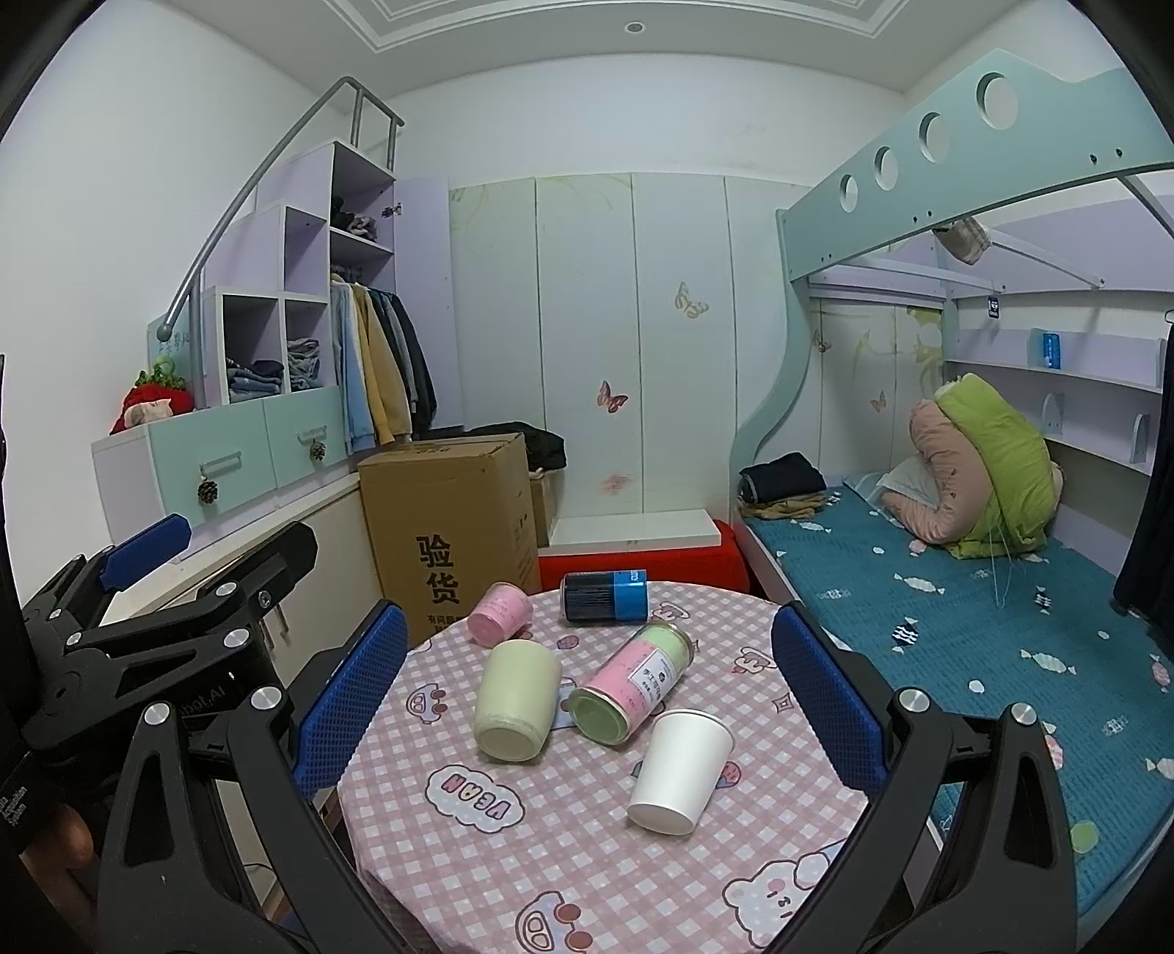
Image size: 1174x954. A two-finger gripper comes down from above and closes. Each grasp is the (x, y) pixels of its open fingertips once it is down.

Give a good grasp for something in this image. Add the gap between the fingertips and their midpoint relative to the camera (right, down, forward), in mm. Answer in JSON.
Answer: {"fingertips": [[473, 697], [562, 699]], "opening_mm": 85, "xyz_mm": [-64, 205, 382]}

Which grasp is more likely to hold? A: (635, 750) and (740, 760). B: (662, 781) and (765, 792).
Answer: A

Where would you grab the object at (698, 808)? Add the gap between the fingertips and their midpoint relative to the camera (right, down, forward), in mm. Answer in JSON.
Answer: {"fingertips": [[629, 766], [731, 783]], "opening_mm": 81, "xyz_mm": [71, 228, 287]}

